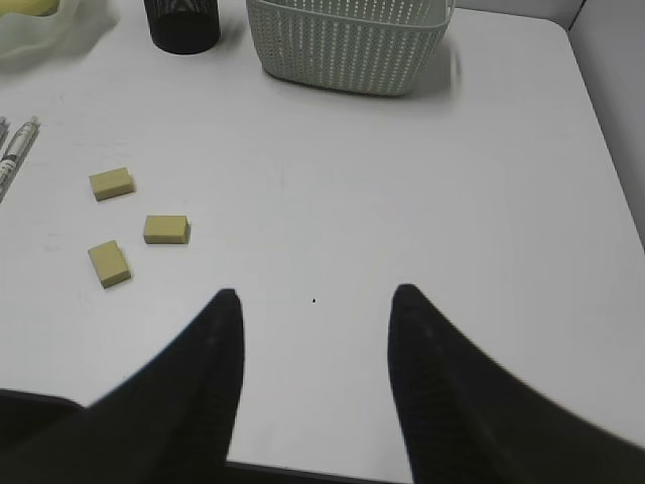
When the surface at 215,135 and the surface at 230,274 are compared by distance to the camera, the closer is the surface at 230,274.
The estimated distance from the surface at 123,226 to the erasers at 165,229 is 3.9 cm.
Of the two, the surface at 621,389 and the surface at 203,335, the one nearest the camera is the surface at 203,335.
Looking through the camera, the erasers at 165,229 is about 38.6 cm away.
